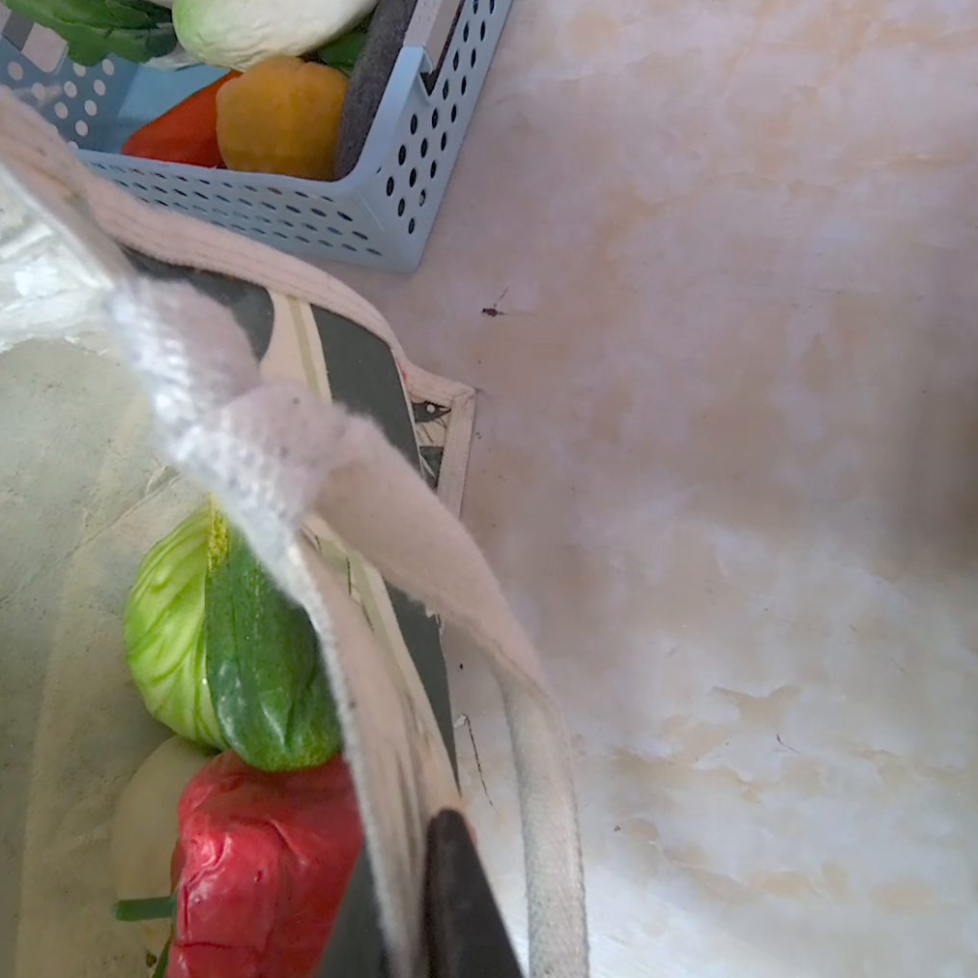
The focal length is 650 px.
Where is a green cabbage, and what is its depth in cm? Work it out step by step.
Location: (165, 613)
Edges: (167, 536), (179, 734)
Size in pixels = sqrt((179 - 167)**2 + (734 - 536)**2) = 198 px
Actual size ~ 7.3 cm
Depth = focal length * actual size / size in pixels = 650 * 7.3 / 198 = 24.0 cm
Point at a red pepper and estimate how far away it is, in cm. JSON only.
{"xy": [179, 137], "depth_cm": 37.7}
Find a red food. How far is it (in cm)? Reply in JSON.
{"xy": [269, 847], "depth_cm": 18.2}
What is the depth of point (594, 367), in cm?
29.4
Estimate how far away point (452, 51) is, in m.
0.301
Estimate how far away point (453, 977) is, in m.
0.065
